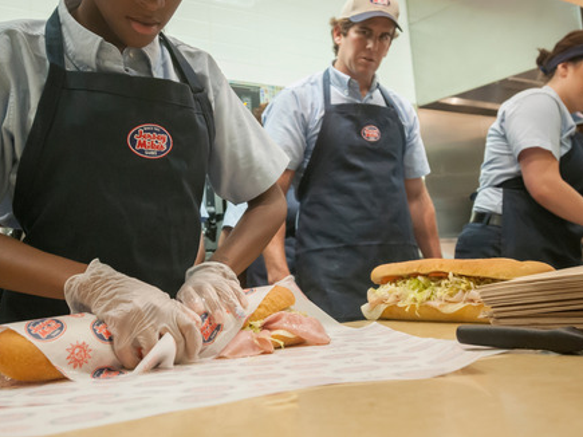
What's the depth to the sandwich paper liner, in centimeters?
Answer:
65.6 centimetres, roughly.
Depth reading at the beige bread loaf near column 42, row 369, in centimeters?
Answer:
Somewhere near 65.3 centimetres.
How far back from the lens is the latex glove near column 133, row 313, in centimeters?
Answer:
72.0 centimetres.
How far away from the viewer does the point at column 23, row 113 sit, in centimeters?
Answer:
It's 88.5 centimetres away.
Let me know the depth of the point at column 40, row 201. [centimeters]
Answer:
87.1 centimetres or so.
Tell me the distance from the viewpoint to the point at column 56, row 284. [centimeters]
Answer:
Its depth is about 77.9 centimetres.
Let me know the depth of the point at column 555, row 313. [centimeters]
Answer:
Its depth is about 73.4 centimetres.
